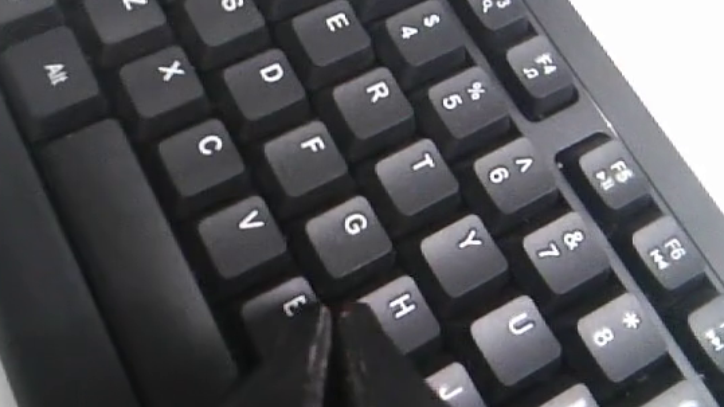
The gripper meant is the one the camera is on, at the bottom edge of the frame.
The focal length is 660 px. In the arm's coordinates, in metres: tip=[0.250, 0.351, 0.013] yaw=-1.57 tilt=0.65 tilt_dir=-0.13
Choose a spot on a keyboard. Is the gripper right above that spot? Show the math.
Keyboard: at (208, 121)
Going straight down, the gripper lands at: (328, 386)
Gap right in the picture ≈ -0.025 m
Gap up in the picture ≈ 0.053 m
Picture right, in the arm's axes = (cos(yaw), sin(yaw)) = (cos(-1.57), sin(-1.57)) = (0.001, -1.000)
Picture up, in the arm's axes = (-sin(yaw), cos(yaw)) = (1.000, 0.001)
Move = gap right × picture right + gap up × picture up = -0.025 × (0.001, -1.000) + 0.053 × (1.000, 0.001) = (0.053, 0.025) m
Target = tip + move = (0.250, 0.351) + (0.053, 0.025) = (0.303, 0.376) m
Distance to move = √(0.053² + 0.025²) = 0.059 m
Lined up (within 0.02 m)? 0.059 ≥ 0.02, so no
